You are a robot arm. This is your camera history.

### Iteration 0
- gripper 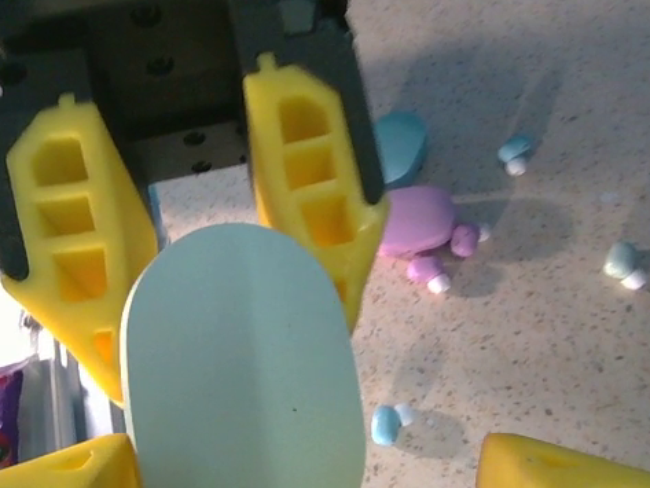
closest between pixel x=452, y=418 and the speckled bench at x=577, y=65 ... Pixel x=452, y=418.
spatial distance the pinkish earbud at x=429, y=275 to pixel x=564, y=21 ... 22.9 centimeters.
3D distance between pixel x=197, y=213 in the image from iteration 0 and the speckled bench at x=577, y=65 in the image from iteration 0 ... 29.4 centimeters.
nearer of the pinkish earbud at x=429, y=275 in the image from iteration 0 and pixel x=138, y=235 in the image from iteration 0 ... Pixel x=138, y=235 in the image from iteration 0.

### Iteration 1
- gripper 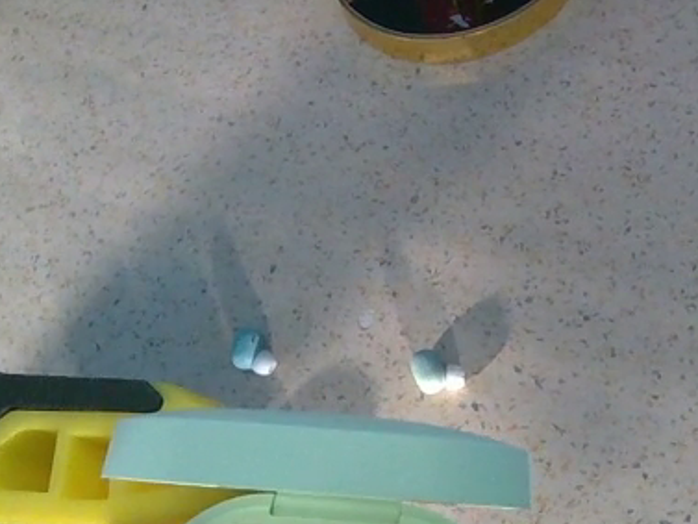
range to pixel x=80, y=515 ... 12.5 centimeters.
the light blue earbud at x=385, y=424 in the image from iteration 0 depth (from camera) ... 29.3 centimeters.

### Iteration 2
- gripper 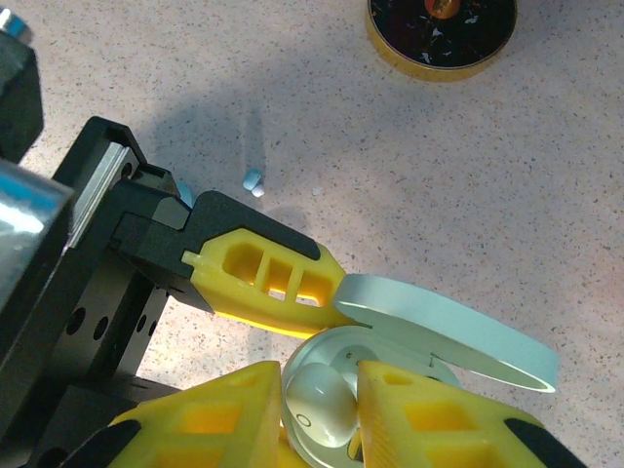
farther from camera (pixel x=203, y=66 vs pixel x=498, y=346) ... Pixel x=203, y=66.

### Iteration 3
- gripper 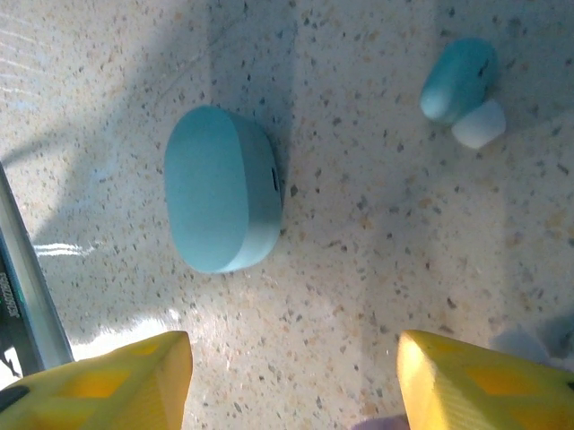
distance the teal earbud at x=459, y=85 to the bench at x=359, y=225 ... 4.9 centimeters.
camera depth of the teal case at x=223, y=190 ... 11.5 centimeters.
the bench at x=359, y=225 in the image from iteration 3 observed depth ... 11.5 centimeters.

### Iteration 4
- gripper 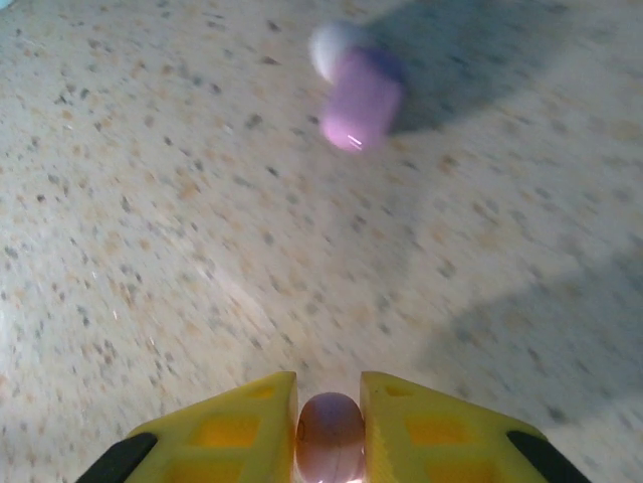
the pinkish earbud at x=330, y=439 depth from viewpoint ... 8.3 centimeters.
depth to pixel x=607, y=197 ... 8.6 centimeters.
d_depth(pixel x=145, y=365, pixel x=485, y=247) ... 2.1 centimeters.
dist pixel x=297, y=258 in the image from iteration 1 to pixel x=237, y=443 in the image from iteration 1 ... 31.4 centimeters.
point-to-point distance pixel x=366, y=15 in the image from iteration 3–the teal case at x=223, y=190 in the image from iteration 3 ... 7.4 centimeters.
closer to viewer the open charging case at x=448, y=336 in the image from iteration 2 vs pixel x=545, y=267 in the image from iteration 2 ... The open charging case at x=448, y=336 in the image from iteration 2.
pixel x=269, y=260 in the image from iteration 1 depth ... 40.6 centimeters.
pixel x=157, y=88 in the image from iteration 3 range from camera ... 17.7 centimeters.
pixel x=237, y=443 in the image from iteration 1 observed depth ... 8.7 centimeters.
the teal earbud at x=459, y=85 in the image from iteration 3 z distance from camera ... 8.5 centimeters.
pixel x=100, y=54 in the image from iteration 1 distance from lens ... 51.8 centimeters.
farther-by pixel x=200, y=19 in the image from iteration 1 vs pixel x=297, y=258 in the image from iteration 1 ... 10.0 centimeters.
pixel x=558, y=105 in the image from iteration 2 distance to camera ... 39.2 centimeters.
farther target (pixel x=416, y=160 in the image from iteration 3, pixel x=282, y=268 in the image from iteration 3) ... Pixel x=282, y=268 in the image from iteration 3.
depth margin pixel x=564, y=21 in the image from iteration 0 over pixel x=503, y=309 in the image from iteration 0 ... 8.8 centimeters.
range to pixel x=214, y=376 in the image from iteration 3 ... 15.3 centimeters.
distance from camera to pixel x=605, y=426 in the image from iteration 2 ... 33.2 centimeters.
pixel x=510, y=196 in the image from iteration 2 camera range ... 37.3 centimeters.
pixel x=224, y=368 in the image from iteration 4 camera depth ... 10.9 centimeters.
